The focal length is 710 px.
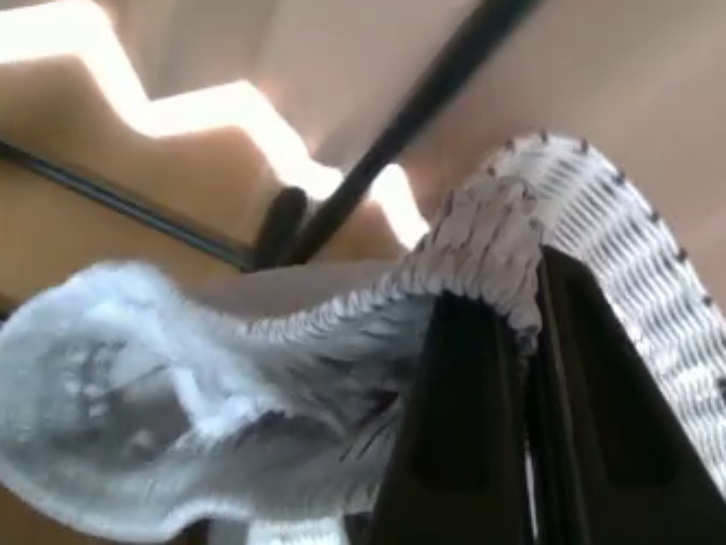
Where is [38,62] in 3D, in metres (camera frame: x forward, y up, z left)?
(0.793, 0.217, 0.331)

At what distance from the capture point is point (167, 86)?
830 millimetres

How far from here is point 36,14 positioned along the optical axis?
0.801 metres

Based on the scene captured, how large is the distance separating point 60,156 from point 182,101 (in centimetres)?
14.0

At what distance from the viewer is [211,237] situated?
2.679 feet

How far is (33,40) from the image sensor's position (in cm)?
79.5

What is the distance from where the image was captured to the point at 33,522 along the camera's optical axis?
27.51 inches

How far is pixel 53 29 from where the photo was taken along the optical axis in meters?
0.810

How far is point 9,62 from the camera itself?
78.6 centimetres

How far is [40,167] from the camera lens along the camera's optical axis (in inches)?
30.82

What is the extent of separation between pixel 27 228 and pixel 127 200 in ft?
0.323

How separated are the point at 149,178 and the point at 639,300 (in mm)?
538

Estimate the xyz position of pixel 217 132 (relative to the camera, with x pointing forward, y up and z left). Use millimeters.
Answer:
(846, 159, 161)

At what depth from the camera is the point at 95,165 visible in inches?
31.45

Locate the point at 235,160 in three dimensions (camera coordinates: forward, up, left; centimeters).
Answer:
(84.5, 12.7, 14.2)
